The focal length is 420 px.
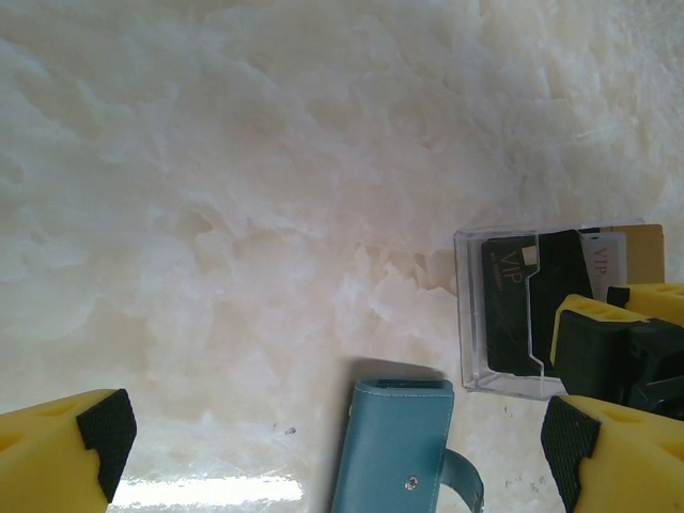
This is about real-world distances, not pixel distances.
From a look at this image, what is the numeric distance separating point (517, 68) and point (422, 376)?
0.230m

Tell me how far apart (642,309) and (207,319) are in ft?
0.728

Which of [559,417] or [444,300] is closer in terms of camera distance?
[559,417]

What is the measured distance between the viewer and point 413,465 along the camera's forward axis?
0.232 metres

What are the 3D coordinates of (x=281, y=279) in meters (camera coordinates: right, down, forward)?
(-0.026, 0.009, 0.203)

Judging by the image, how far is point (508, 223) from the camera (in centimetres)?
30.0

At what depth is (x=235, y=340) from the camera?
19.1 cm

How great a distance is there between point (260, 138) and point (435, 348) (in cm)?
16.3

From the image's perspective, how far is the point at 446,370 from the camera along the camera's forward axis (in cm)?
26.8

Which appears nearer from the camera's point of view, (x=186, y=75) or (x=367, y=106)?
(x=186, y=75)

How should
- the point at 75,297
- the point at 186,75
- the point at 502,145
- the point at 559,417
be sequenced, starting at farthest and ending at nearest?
the point at 502,145 → the point at 186,75 → the point at 75,297 → the point at 559,417

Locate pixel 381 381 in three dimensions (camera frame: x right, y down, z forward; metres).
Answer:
(0.026, 0.068, 0.235)

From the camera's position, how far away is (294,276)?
20.7cm

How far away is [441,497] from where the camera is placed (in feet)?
0.883

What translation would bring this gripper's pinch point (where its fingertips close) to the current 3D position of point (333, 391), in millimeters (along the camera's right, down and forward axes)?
(-1, 35, 128)

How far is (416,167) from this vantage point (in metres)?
0.250

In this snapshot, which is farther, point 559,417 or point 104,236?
point 104,236

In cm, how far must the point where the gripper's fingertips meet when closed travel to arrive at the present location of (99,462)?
4.9

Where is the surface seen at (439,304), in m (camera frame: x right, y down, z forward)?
(0.066, 0.028, 0.264)

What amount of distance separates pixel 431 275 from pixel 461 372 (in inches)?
2.80

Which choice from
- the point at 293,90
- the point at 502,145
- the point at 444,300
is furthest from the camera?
the point at 502,145

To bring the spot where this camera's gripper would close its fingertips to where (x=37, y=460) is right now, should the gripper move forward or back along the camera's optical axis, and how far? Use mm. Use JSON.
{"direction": "back", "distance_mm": 28}

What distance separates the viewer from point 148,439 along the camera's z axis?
171 mm

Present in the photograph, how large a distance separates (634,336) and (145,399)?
203 millimetres

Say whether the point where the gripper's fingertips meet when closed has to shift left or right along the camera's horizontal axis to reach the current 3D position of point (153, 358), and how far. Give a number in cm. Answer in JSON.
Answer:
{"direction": "left", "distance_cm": 7.5}

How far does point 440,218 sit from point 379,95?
0.272 ft

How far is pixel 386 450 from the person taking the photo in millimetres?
219
